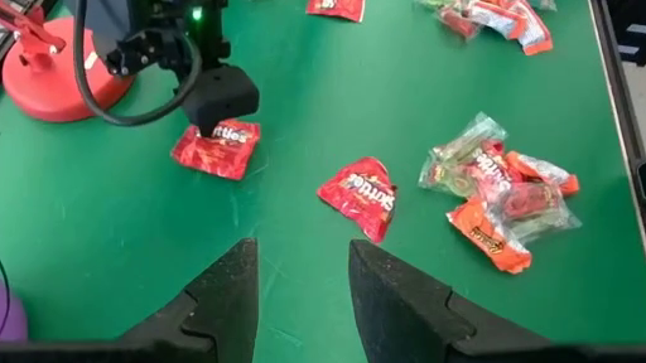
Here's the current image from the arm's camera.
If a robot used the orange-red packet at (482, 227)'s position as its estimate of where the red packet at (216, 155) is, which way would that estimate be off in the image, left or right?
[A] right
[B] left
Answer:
A
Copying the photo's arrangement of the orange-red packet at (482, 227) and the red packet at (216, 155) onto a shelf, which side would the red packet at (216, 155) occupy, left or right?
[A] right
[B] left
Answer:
B
